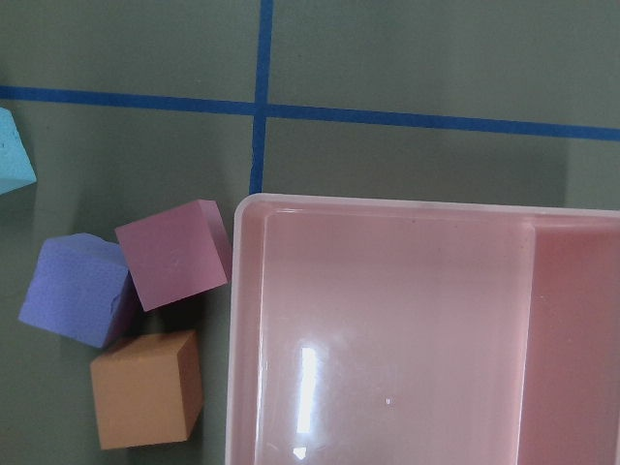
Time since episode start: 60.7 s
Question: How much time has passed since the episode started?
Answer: 60.7 s have passed since the episode started.

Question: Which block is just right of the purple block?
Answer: The pink block

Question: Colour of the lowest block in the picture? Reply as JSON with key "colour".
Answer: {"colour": "orange"}

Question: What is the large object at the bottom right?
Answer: A pink plastic tray

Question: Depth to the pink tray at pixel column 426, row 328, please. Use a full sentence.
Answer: Along the camera's viewing axis, the pink tray at pixel column 426, row 328 is 14.3 in out.

